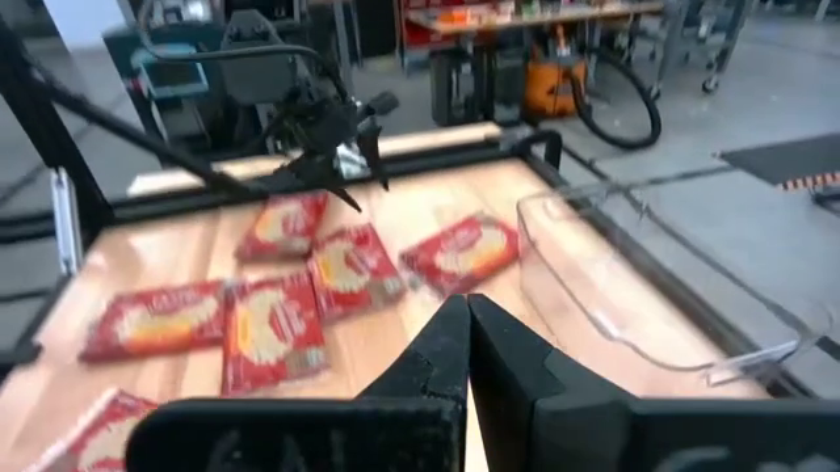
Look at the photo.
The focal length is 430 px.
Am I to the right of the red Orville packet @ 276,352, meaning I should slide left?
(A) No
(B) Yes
B
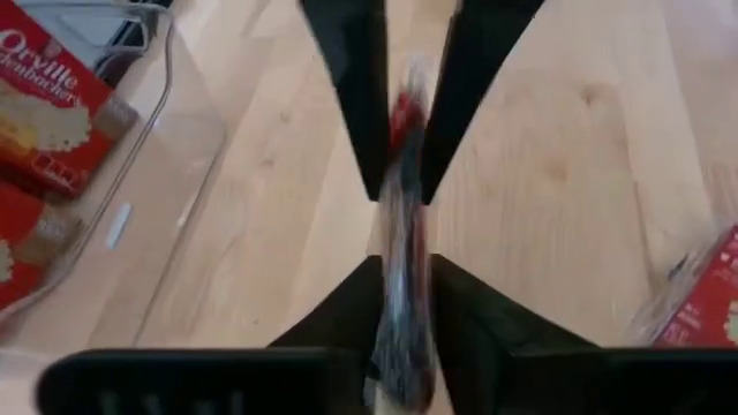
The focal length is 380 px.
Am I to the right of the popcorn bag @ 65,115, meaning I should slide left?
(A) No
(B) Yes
B
